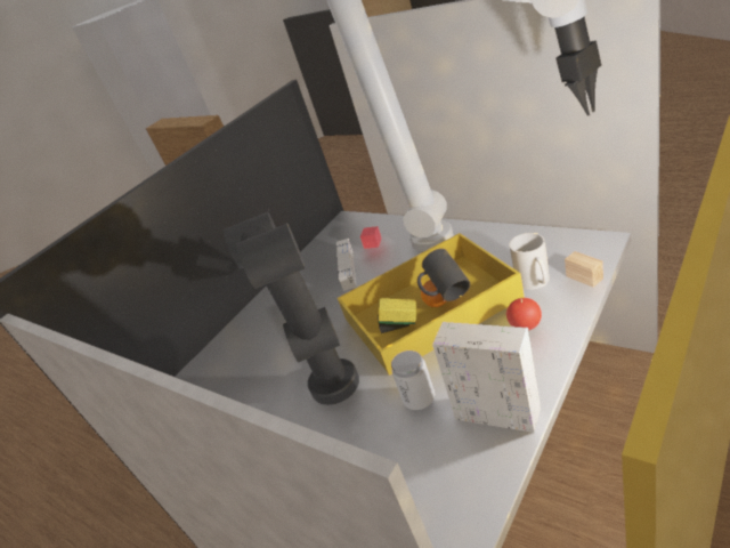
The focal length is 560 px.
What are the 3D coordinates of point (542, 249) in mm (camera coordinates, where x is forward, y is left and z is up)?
(1318, -415, 57)

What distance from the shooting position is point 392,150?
148.2cm

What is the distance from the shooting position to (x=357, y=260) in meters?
1.701

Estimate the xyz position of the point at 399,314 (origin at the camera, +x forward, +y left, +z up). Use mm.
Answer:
(1348, -83, -97)

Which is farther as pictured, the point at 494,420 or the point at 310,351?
the point at 310,351

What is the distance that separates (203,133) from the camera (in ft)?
8.484

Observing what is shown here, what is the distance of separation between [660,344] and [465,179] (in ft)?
5.161

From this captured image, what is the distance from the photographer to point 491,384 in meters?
1.016

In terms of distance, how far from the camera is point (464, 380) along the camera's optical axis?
1.040m

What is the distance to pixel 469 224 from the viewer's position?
1.683 meters

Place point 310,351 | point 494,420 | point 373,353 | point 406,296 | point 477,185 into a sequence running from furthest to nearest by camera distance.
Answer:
point 477,185
point 406,296
point 373,353
point 310,351
point 494,420

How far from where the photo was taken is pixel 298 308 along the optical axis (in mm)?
1091

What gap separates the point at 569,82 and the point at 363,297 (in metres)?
0.700

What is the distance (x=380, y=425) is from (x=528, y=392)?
32.9 centimetres

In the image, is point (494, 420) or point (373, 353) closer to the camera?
point (494, 420)

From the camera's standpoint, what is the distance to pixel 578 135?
1626 millimetres

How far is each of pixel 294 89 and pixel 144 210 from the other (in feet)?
2.079

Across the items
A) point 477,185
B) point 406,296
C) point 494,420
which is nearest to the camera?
point 494,420

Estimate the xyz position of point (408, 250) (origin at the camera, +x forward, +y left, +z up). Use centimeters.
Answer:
(166.4, -13.0, 6.9)

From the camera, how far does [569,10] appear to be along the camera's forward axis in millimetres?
1104

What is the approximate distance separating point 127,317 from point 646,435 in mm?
1263

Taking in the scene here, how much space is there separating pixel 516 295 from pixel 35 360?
1.080m

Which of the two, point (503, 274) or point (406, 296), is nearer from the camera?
point (503, 274)
